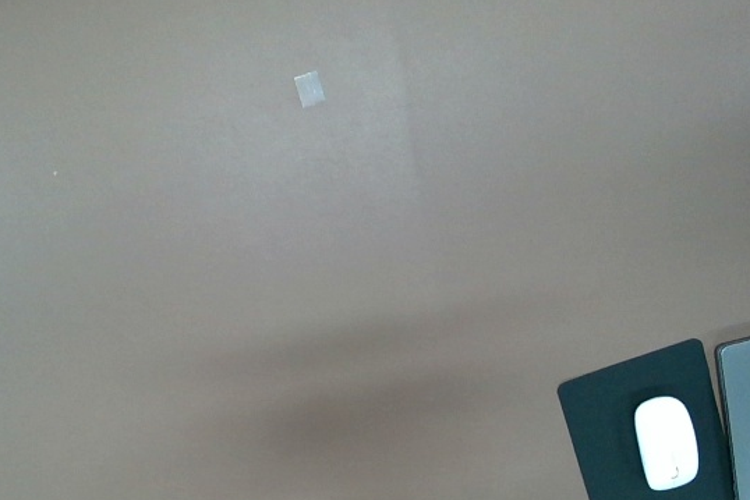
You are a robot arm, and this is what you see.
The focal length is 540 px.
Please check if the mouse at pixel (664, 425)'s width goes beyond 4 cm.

yes

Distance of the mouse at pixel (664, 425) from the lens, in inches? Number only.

22.9

